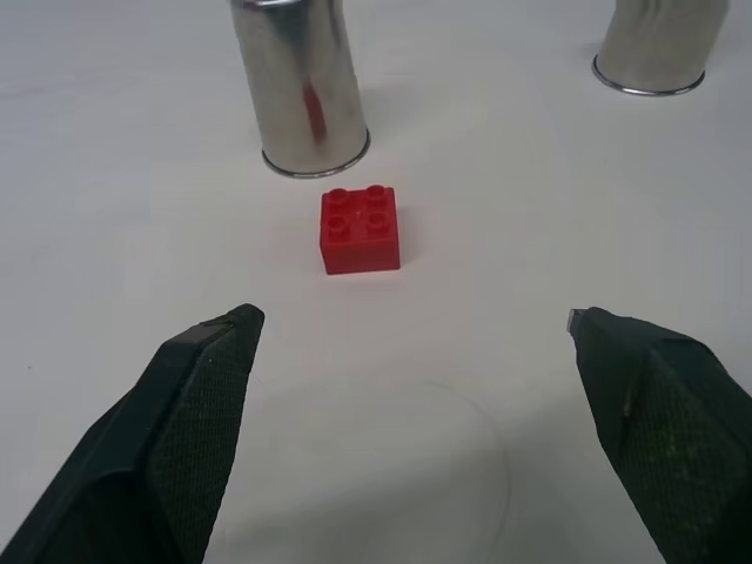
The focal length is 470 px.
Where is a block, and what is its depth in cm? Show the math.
Pixel: (361, 229)
Edge pixels: (355, 190), (361, 272)
Span in the image = √((361 - 355)² + (272 - 190)²) = 82 px
Actual span ≈ 3.5 cm
Distance from the camera = focal length · actual span / span in the image = 470 · 3.5 / 82 = 20.1 cm
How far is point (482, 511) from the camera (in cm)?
13.0
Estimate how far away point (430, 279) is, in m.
0.189
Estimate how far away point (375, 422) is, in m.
0.149
